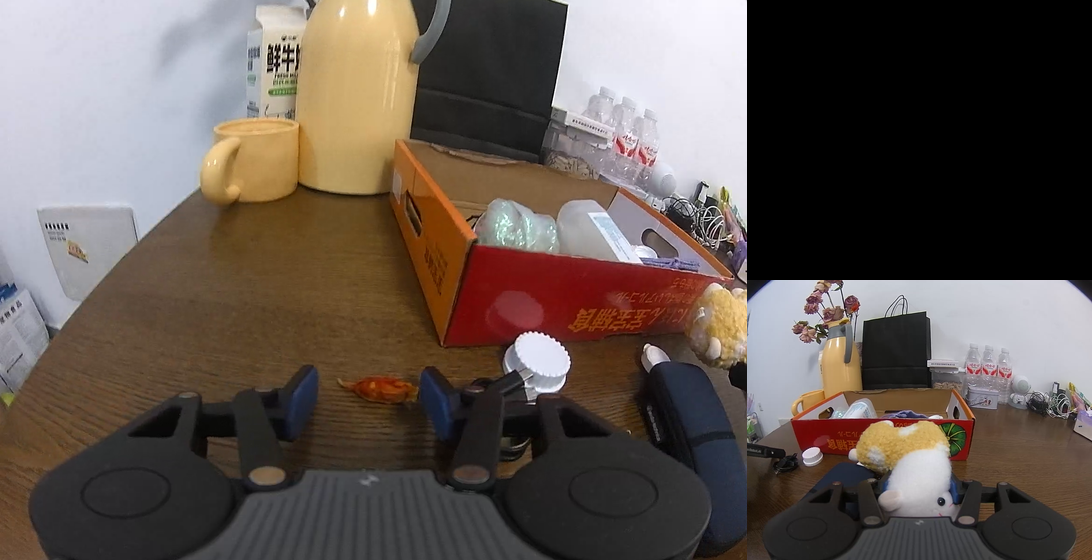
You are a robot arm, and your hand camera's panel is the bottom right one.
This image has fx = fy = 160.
Of the spot at pixel column 804, row 337 and the yellow-and-white plush hamster seen at column 917, row 458, which is a longer way from the camera?
Answer: The spot at pixel column 804, row 337.
Let me know whether the red cardboard box seen at column 844, row 426 is farther from the camera than 100 mm. True or false?
Answer: True.
How far apart, point to point, are the yellow-and-white plush hamster seen at column 917, row 458 and the red cardboard box seen at column 844, row 426?
Answer: About 166 mm.
What is the distance between the camera and the tin seen at column 982, row 397?
Answer: About 496 mm.
